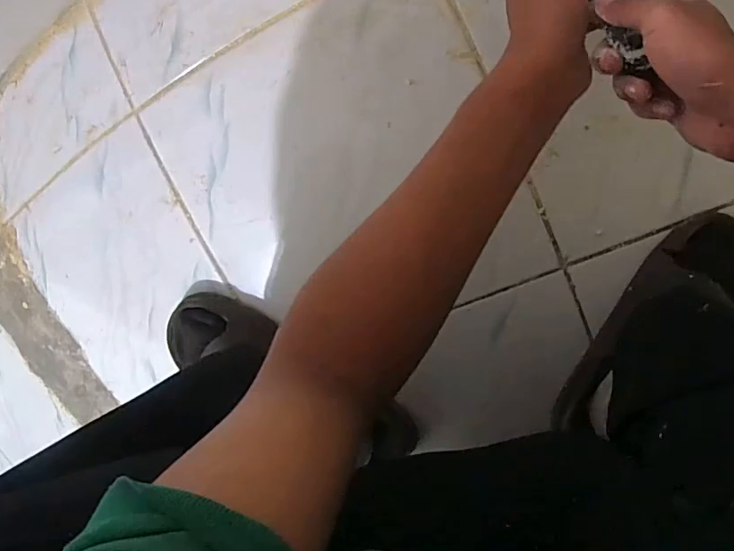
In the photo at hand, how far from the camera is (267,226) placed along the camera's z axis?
48.9cm

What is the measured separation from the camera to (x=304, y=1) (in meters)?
0.403

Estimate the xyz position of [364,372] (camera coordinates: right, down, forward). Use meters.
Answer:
(-0.002, 0.053, 0.295)

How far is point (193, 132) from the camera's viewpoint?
46.8cm

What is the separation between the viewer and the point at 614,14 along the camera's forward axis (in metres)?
0.245

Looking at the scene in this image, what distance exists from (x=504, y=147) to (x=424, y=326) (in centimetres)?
11.2

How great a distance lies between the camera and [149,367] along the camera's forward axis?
0.591 m

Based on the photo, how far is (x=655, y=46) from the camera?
0.215 metres

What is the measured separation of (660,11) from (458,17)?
0.669 ft

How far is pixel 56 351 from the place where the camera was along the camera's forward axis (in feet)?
1.997

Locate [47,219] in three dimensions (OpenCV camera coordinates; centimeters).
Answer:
(-36.4, -6.2, 53.7)

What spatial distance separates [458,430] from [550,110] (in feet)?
1.149

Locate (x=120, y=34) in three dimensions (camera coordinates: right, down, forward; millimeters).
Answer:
(-238, -218, 437)

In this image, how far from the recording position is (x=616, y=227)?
0.431 meters

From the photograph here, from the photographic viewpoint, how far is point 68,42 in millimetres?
443

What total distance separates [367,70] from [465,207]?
0.187 metres
